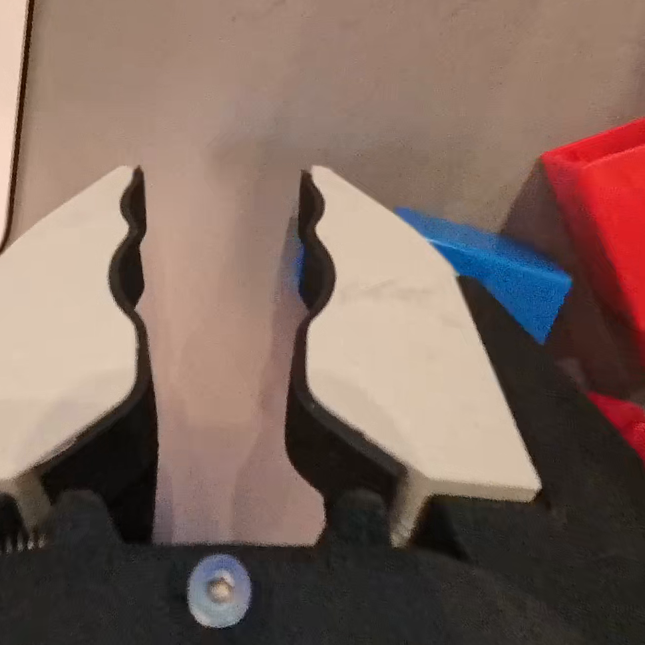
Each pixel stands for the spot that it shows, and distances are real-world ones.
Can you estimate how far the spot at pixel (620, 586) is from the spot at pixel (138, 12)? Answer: approximately 162 millimeters
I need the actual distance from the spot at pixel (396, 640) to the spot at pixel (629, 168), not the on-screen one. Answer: approximately 101 millimeters
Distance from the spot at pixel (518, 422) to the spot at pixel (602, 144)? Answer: approximately 95 millimeters
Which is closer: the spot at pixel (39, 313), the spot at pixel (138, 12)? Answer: the spot at pixel (39, 313)
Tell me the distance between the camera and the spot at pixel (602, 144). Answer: approximately 141 millimeters
